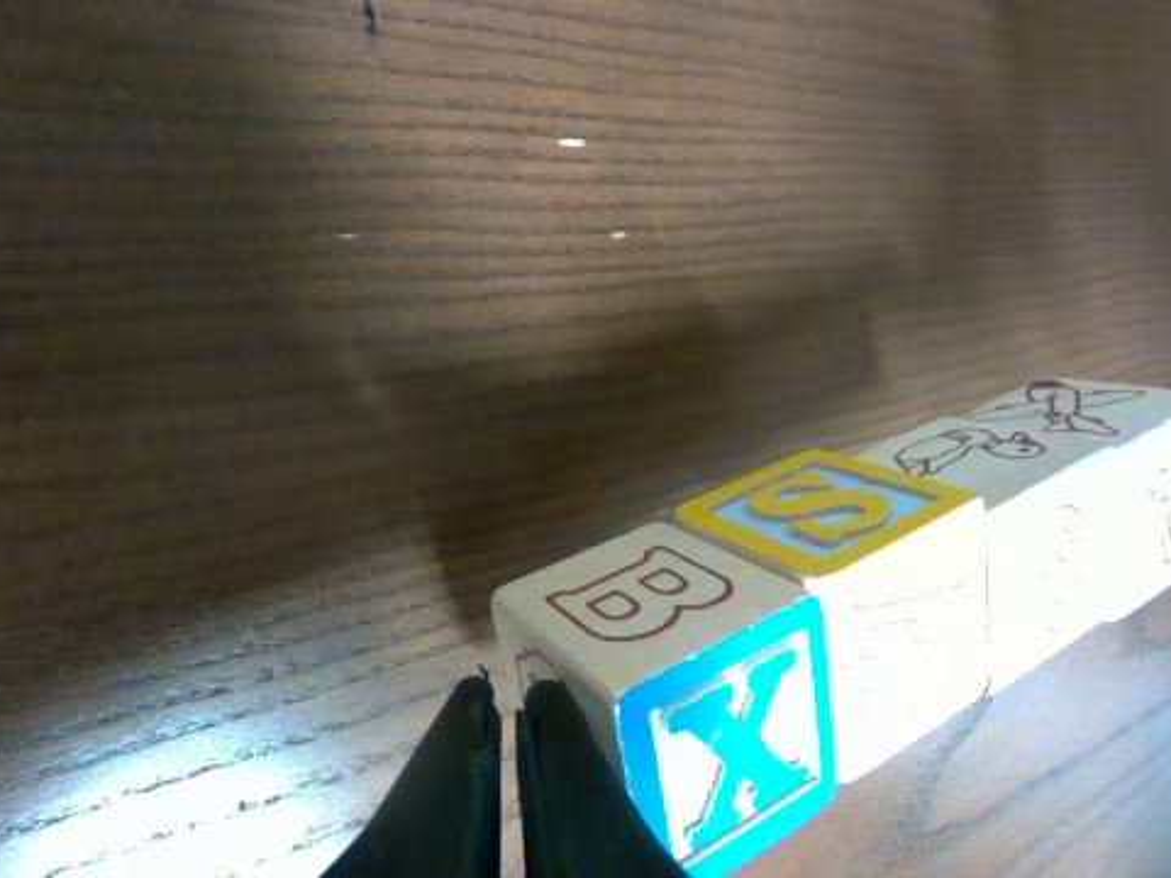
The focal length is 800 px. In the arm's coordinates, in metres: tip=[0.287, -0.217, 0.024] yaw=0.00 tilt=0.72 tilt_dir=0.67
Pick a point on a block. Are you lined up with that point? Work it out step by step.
Block: at (679, 635)
Going straight down, the gripper lands at: (386, 650)
Offset right in the picture ≈ 0.012 m
Offset up in the picture ≈ 0.012 m
Picture right, in the arm's axes = (cos(yaw), sin(yaw)) = (cos(0.00), sin(0.00)) = (1.000, 0.000)
Picture up, in the arm's axes = (-sin(yaw), cos(yaw)) = (0.000, 1.000)
Move = offset right × picture right + offset up × picture up = 0.012 × (1.000, 0.000) + 0.012 × (0.000, 1.000) = (0.012, 0.012) m
New position = tip + move = (0.287, -0.217) + (0.012, 0.012) = (0.299, -0.205) m
Length of the move = √(0.012² + 0.012²) = 0.017 m
Lined up (within 0.02 m)? 0.017 < 0.02, so yes
